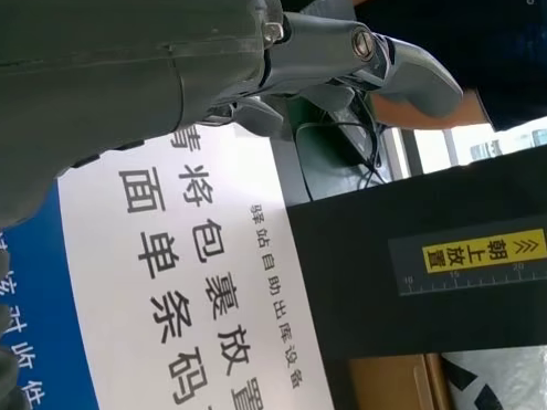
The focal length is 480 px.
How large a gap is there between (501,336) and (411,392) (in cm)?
12.4

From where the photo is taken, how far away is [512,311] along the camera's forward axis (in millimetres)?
322

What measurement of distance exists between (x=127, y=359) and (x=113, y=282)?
0.04 m

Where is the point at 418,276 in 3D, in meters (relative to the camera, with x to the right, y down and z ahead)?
(0.112, 0.056, 0.357)

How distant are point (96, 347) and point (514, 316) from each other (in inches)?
10.63

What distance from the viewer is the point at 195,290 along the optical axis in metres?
0.31

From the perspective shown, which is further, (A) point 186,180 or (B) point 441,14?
(B) point 441,14

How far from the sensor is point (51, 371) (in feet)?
0.74

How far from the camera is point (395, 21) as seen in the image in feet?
2.98

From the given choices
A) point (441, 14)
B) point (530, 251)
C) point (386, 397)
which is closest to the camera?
point (530, 251)

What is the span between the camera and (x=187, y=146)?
333 millimetres

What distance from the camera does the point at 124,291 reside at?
0.873ft

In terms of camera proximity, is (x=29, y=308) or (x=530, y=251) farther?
(x=530, y=251)

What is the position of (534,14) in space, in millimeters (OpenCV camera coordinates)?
(441, -323, 759)

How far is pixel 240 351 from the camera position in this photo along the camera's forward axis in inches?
13.02

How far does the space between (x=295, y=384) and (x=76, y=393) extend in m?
0.19

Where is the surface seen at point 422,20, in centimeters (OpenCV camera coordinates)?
(28.2, -34.9, 87.4)

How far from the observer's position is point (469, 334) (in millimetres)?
341

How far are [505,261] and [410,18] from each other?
2.299ft

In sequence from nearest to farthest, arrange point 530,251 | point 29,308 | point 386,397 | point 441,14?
point 29,308 < point 530,251 < point 386,397 < point 441,14

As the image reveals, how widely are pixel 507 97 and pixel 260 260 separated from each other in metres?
0.68

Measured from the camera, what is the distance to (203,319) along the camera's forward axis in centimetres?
30.9

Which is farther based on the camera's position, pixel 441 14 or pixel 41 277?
pixel 441 14
